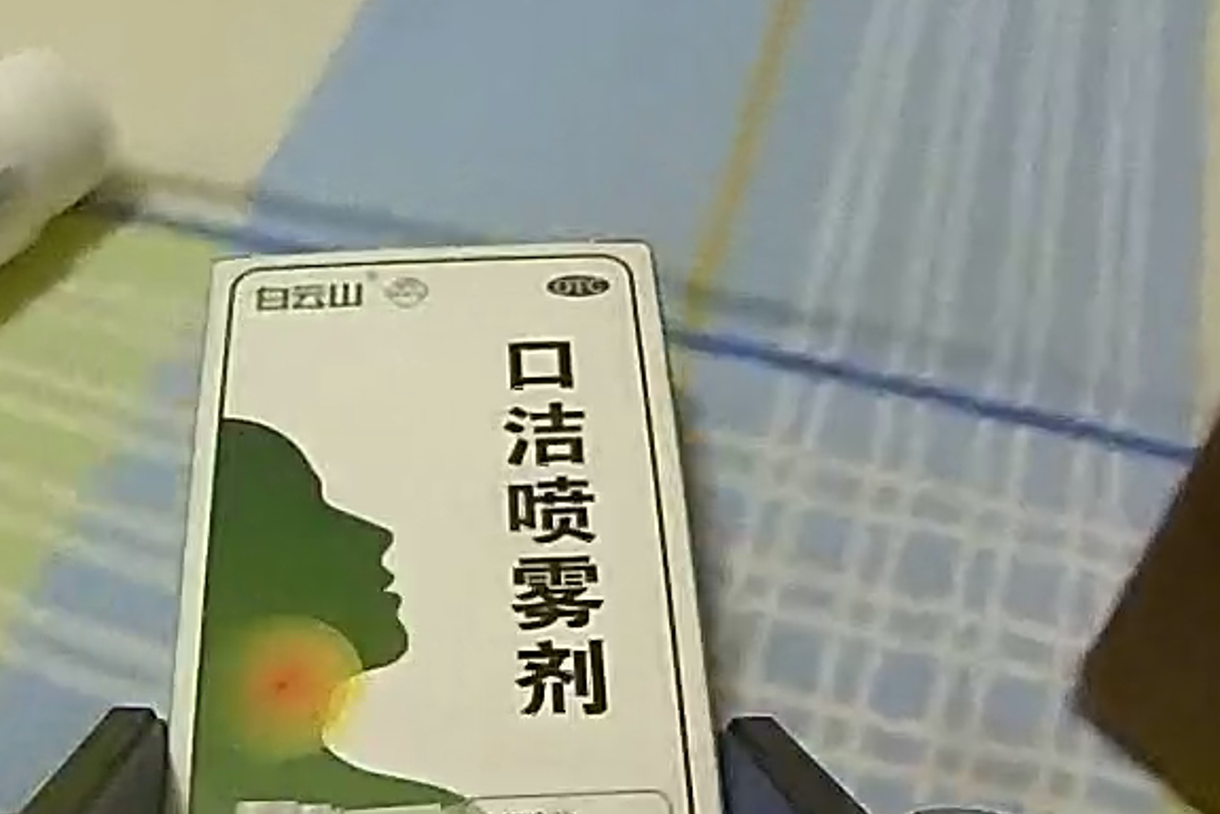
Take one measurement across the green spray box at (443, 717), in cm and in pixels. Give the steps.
Real size ≈ 4.8 cm
Endpoints: (168, 722), (712, 713)
Size in the image = sqrt((712 - 168)^2 + (722 - 713)^2) = 544 px
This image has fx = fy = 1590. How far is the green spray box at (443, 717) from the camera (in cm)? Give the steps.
Distance = focal length * real size / size in the image = 1590 * 4.8 / 544 = 14.0 cm
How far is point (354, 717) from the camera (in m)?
0.14
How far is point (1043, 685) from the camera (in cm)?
18.7
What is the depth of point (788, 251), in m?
0.23
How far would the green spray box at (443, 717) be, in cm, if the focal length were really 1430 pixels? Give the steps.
Distance = focal length * real size / size in the image = 1430 * 4.8 / 544 = 12.6 cm
